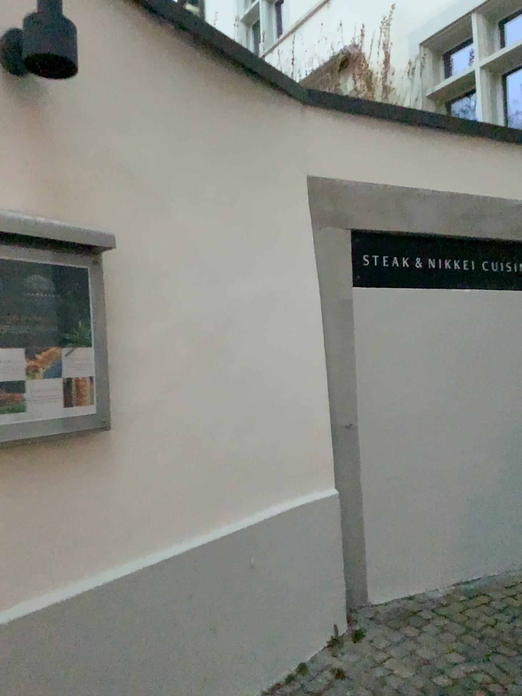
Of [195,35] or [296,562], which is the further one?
[296,562]

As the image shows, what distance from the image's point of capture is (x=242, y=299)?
230cm

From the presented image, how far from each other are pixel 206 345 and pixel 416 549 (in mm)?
1675

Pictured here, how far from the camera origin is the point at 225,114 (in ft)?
7.67

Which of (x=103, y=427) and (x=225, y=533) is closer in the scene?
(x=103, y=427)

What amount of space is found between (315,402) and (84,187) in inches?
54.2

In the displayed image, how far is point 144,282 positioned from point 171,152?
51cm

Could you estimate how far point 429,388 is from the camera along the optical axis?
119 inches

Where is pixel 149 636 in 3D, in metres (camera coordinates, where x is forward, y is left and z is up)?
(1.75, 0.33, -0.90)

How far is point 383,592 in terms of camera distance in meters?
2.83

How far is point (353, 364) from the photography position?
282 centimetres

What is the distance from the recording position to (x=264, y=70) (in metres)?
2.50

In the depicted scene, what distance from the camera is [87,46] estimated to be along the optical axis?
1750 mm

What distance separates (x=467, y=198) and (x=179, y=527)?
7.71ft

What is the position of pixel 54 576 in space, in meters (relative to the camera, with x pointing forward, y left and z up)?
(1.54, 0.55, -0.63)

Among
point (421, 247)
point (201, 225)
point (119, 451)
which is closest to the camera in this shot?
point (119, 451)

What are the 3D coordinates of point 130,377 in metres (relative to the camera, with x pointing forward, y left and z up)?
(1.80, 0.40, -0.12)

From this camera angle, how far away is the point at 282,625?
7.37ft

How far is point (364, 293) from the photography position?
2871 millimetres

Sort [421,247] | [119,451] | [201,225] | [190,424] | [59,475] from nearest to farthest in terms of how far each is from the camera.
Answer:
[59,475] < [119,451] < [190,424] < [201,225] < [421,247]

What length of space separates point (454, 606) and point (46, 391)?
7.39 feet

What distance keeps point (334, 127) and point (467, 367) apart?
1454mm

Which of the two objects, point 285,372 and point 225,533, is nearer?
point 225,533
